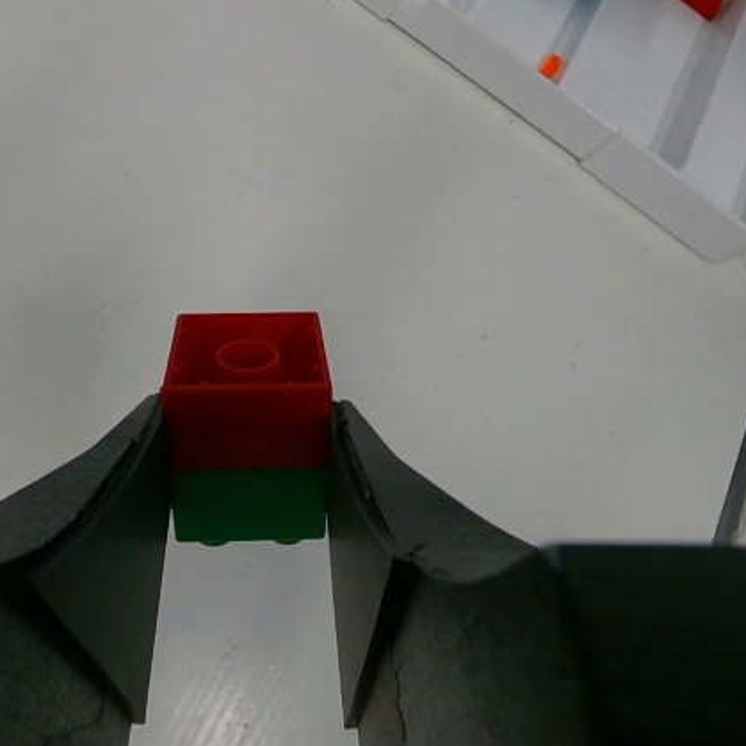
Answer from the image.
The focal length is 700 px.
If each object's y is its pixel distance from the top edge of the image, which is nearer zero, the green brick @ 251,502 or the red lego @ 248,387?
the red lego
If the picture were flipped upside down, would the red lego @ 248,387 be below the green brick @ 251,502?
yes
